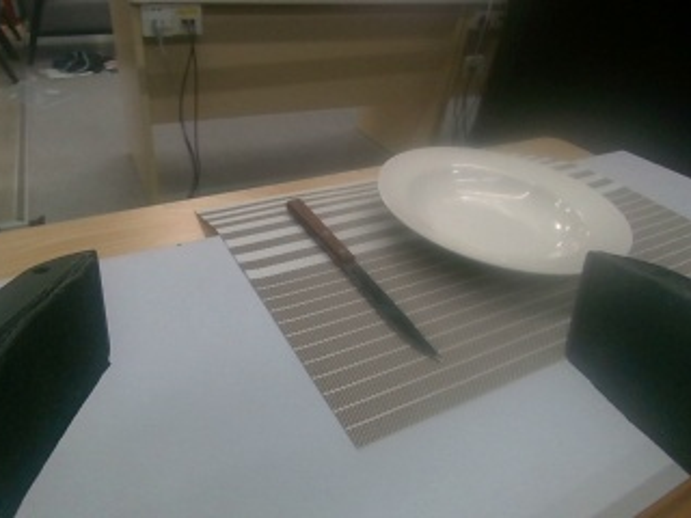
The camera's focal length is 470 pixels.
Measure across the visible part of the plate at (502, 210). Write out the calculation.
True size ~ 20.9 cm
Edge pixels: (382, 173), (629, 249)
Apparent size = sqrt((629 - 382)**2 + (249 - 173)**2) = 258 px
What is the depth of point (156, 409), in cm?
26.5
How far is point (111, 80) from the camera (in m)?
2.91
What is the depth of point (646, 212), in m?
0.49
